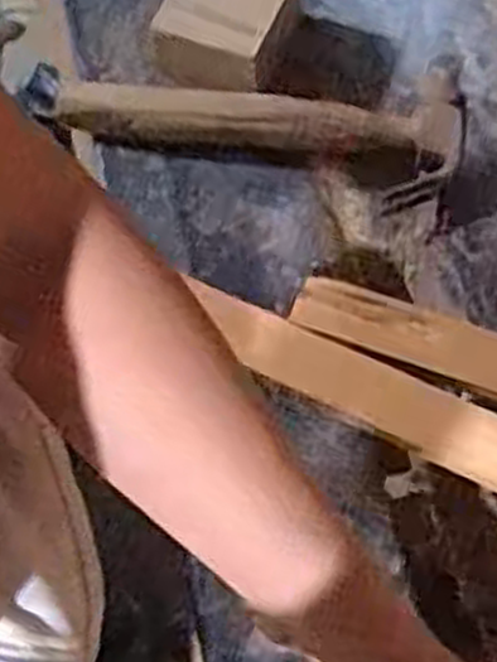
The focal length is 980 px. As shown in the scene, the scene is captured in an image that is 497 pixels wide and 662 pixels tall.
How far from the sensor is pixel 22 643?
1.254 ft

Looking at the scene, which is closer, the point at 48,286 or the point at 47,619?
the point at 48,286

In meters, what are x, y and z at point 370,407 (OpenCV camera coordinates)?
(0.078, 0.048, 0.630)

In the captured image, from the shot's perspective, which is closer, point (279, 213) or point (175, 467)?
point (175, 467)

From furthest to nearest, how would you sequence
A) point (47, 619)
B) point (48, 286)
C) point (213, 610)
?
point (213, 610), point (47, 619), point (48, 286)

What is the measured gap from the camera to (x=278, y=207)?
0.717 m

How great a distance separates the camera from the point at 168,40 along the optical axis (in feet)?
2.395

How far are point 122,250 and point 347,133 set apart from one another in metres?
0.404

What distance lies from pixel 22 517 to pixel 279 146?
1.341 ft

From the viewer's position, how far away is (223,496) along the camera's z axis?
1.185ft

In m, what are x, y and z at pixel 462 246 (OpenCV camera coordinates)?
(0.156, -0.062, 0.702)

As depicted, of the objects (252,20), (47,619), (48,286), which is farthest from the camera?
(252,20)

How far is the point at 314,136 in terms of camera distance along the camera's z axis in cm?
72.0

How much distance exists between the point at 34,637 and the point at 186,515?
0.075m

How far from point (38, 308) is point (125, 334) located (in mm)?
32

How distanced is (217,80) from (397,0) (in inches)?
7.28

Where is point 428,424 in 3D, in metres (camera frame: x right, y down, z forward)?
(0.114, 0.058, 0.620)

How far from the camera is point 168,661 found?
44.86 inches

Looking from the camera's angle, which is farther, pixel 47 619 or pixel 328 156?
pixel 328 156

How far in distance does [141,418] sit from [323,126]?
0.414 meters

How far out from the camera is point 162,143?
2.430 ft

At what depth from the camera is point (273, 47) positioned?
0.718 metres

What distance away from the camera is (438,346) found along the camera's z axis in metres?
0.647
